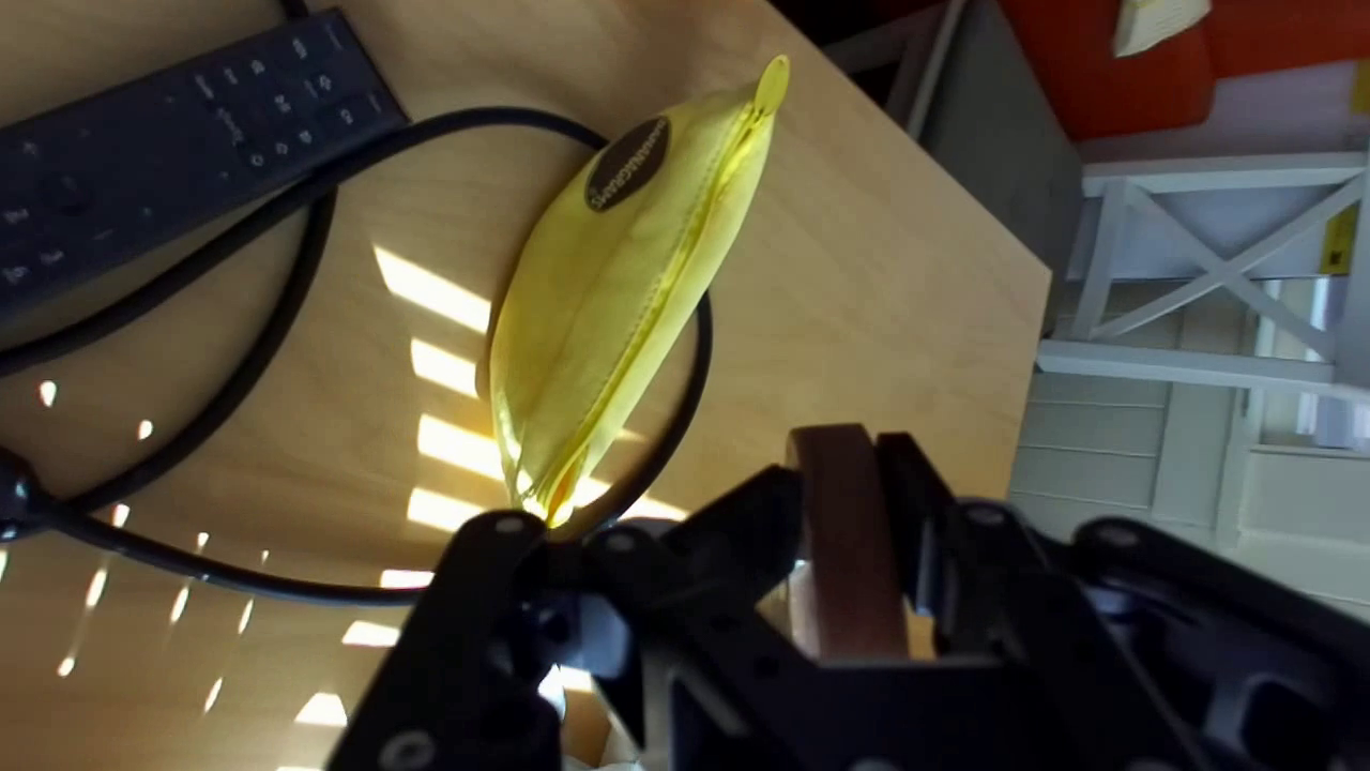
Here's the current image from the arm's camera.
object width the yellow banana-shaped pouch at (622, 289): 8.0cm
the yellow banana-shaped pouch at (622, 289) overall length: 18.5cm
the brown disc at (852, 558) observed depth: 14.6cm
range to the dark remote at (192, 150): 24.8cm
3D dist the brown disc at (852, 558) to the dark remote at (192, 150): 23.9cm
